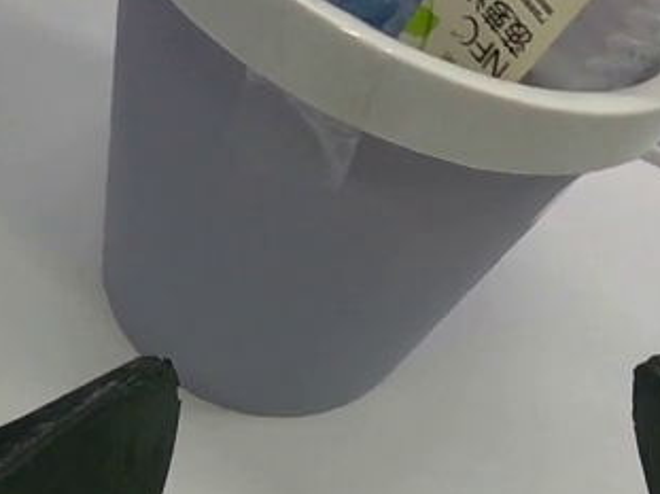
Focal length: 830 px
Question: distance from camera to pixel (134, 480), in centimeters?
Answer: 13.3 cm

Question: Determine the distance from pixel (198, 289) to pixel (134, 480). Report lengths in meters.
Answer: 0.255 m

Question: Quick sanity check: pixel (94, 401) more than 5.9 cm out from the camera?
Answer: yes

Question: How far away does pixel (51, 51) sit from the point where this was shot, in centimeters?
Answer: 57.6 cm

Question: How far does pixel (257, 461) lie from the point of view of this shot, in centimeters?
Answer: 44.4 cm

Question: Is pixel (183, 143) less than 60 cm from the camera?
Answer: yes

